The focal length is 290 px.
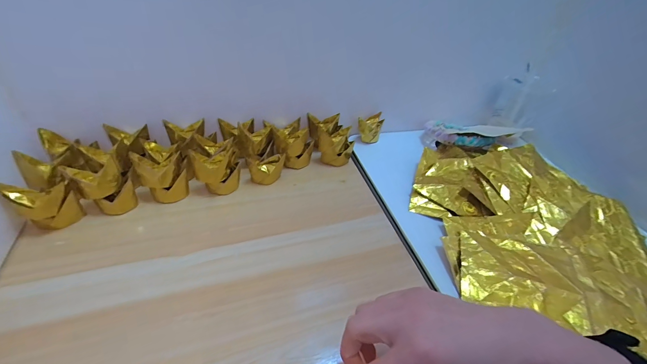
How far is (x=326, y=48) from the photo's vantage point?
2.999ft

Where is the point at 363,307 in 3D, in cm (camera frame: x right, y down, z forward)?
(3.3, 10.3, 23.6)

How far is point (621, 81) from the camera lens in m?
0.33

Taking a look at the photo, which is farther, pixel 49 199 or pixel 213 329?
pixel 49 199

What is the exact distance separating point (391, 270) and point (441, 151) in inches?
11.39

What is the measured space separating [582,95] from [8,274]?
0.78 m

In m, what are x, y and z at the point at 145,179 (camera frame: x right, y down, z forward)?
(-0.238, -0.003, 0.385)

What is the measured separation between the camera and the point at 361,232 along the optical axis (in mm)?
408

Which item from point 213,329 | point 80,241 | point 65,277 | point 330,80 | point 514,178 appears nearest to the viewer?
point 213,329

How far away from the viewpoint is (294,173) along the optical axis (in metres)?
0.48

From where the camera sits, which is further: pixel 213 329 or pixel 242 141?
pixel 242 141

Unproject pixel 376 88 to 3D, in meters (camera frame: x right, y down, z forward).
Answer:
(0.155, -0.275, 0.845)

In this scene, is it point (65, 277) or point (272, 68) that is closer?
point (65, 277)

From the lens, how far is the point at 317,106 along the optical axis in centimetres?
100.4

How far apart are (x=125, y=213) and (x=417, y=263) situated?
0.39 metres

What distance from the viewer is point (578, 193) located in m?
0.42

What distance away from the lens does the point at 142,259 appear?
35.8cm

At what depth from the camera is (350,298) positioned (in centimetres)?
32.5

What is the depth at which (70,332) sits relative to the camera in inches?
11.03

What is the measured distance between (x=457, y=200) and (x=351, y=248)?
180 mm

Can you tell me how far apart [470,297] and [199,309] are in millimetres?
297

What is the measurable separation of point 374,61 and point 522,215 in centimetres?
58.7

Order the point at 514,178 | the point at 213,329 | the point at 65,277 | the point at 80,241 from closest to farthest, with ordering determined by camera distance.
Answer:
1. the point at 213,329
2. the point at 65,277
3. the point at 80,241
4. the point at 514,178
